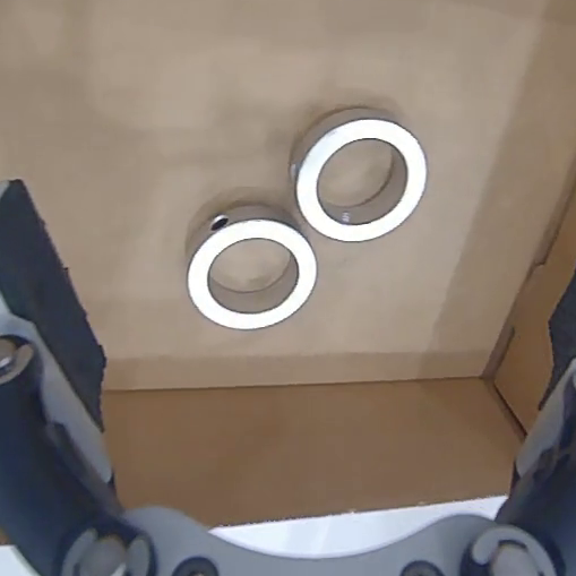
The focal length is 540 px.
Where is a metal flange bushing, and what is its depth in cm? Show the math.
Location: (349, 223)
Edge pixels: (292, 175), (426, 175)
Apparent size = 426 − 292 = 134 px
Physical size ≈ 5.1 cm
Depth = focal length × physical size ÷ apparent size = 540 × 5.1 ÷ 134 = 20.6 cm
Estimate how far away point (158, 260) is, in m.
0.211
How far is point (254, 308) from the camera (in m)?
0.218
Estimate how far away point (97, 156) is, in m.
0.188
